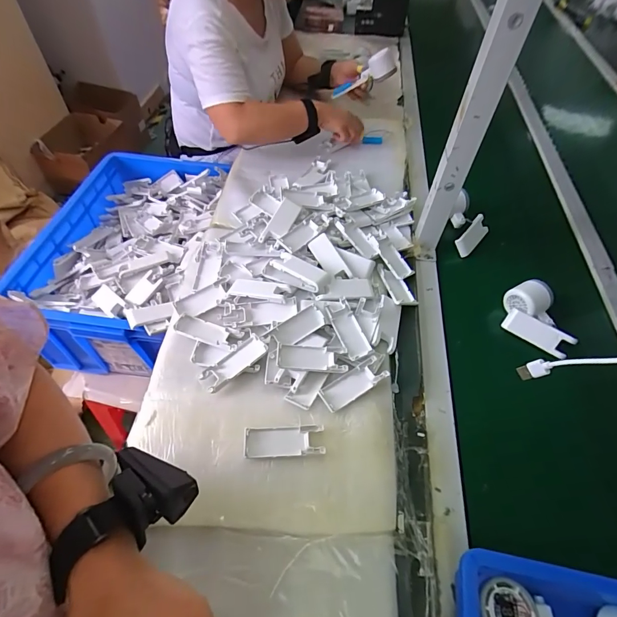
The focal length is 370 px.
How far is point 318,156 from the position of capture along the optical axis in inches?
34.09

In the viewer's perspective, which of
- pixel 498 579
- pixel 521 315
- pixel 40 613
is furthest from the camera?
pixel 521 315

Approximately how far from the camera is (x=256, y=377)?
542 mm

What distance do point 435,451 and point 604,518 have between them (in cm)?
23.9

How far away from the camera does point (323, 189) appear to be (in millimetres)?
738

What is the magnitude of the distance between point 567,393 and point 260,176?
2.317 ft

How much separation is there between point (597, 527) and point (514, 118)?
0.881 m

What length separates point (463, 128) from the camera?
1.786 feet

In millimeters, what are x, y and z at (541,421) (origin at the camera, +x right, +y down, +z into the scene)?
(362, 176, 571)

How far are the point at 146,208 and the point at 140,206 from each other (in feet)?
0.065

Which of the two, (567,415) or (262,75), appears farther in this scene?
(262,75)

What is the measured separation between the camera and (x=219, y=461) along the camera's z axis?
471 millimetres

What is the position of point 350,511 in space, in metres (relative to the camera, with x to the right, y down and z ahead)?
(0.051, 0.246, 0.445)

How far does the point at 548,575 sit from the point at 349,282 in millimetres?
439

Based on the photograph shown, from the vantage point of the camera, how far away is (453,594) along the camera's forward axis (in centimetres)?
41.3

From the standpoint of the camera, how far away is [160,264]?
0.728m

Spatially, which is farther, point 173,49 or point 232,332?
point 173,49

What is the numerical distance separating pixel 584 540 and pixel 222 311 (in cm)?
60.7

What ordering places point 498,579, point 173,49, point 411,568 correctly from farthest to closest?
1. point 173,49
2. point 411,568
3. point 498,579

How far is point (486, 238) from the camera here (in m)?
0.756

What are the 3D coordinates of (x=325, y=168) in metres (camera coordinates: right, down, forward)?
(0.039, -0.323, 0.849)

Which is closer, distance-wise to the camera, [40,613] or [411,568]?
[40,613]

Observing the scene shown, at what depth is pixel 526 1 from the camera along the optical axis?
0.424 metres
